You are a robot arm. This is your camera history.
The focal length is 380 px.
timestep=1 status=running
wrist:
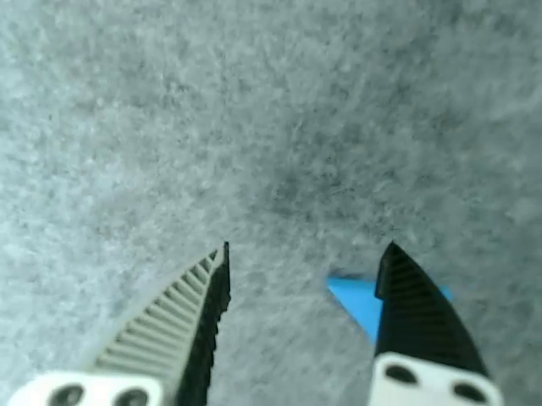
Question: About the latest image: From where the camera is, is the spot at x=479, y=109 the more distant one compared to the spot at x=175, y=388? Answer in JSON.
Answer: {"value": true}

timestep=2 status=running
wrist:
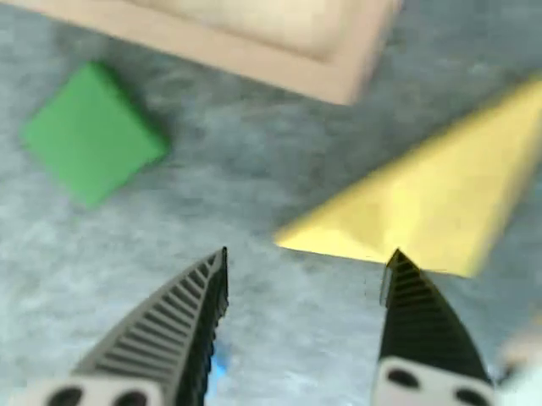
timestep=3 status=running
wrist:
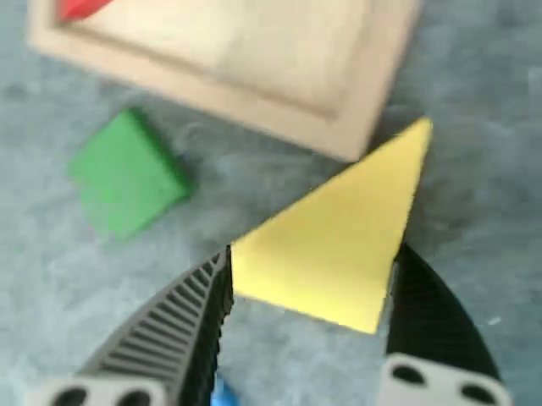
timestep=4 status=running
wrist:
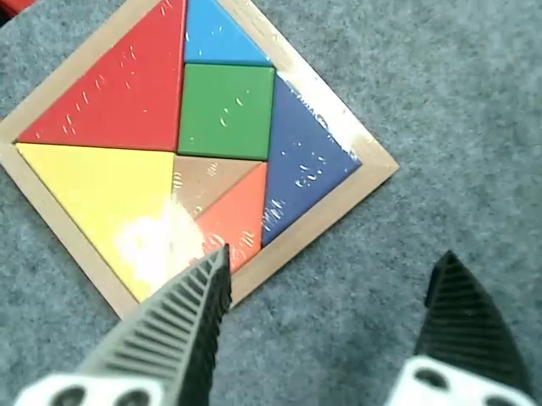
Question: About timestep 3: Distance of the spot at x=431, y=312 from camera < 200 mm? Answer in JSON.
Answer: {"value": true}

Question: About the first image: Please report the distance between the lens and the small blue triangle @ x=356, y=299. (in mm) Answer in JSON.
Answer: {"value_mm": 142}

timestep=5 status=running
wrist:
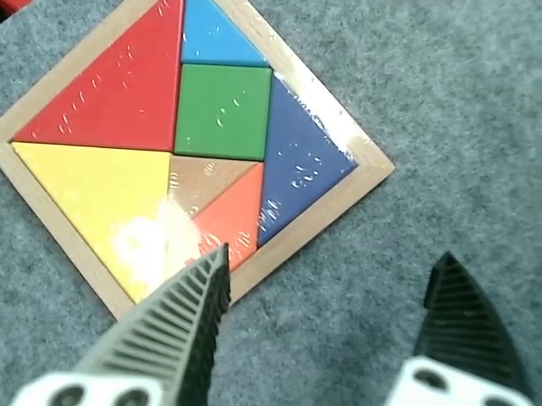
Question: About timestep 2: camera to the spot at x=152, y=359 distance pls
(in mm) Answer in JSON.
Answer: {"value_mm": 82}

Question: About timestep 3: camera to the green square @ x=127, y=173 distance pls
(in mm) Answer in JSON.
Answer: {"value_mm": 158}

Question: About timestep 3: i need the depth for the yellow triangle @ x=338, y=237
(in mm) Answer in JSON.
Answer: {"value_mm": 132}

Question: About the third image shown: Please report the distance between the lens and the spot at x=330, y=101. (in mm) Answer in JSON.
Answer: {"value_mm": 130}

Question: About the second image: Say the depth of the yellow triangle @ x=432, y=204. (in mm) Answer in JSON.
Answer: {"value_mm": 139}

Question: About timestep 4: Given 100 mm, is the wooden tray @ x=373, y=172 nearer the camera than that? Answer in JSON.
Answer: {"value": false}

